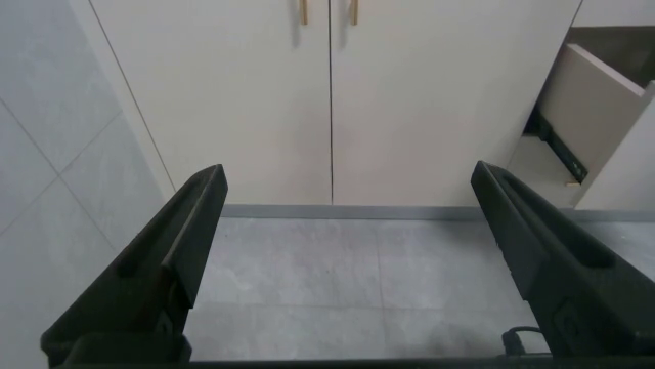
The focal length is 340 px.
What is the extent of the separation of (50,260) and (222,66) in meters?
0.444

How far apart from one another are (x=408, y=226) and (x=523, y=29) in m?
0.581

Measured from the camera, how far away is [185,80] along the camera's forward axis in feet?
2.178

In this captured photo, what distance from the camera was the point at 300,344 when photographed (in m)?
0.753

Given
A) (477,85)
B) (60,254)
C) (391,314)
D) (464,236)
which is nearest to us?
(60,254)

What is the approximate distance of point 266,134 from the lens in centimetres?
75.3

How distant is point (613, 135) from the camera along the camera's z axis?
1.674ft

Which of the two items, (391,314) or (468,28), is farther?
(391,314)

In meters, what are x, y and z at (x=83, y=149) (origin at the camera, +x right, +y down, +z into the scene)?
(-0.447, -0.068, 0.595)

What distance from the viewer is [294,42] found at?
0.610m

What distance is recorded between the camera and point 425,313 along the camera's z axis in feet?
2.644

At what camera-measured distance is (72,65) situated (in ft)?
1.865

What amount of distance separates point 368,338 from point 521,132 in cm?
57.8

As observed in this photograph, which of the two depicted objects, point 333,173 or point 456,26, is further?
point 333,173

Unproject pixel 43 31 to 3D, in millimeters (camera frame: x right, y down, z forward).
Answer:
(-447, -243, 512)

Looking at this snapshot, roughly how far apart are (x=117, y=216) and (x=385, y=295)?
0.644 m

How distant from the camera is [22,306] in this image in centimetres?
47.1

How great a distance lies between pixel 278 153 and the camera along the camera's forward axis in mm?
791

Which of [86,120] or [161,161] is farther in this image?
[161,161]

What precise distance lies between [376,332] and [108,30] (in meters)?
0.828

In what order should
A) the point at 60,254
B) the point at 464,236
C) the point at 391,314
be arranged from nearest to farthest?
the point at 60,254, the point at 391,314, the point at 464,236

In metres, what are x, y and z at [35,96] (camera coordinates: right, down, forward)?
(-0.448, -0.136, 0.498)

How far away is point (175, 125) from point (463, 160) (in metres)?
0.672
